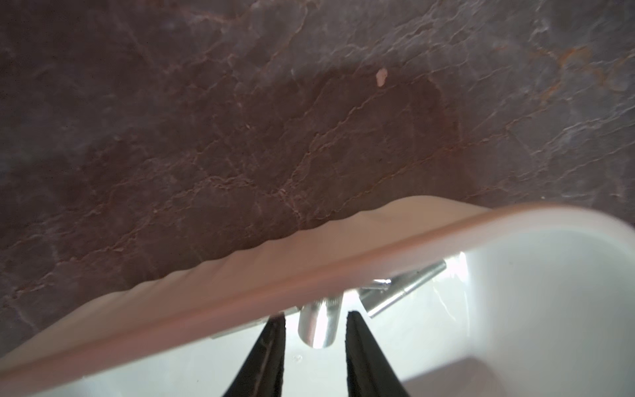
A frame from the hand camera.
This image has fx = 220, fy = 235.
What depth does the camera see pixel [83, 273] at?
11.1 centimeters from the camera.

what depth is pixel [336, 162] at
11.1 centimeters.

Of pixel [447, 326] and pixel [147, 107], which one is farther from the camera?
Probably pixel [447, 326].

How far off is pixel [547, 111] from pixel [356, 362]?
Around 14.7 centimeters.

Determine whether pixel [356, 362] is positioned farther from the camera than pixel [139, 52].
no

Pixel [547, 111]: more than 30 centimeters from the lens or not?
no

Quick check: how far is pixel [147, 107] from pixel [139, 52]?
It comes to 2.1 centimeters.

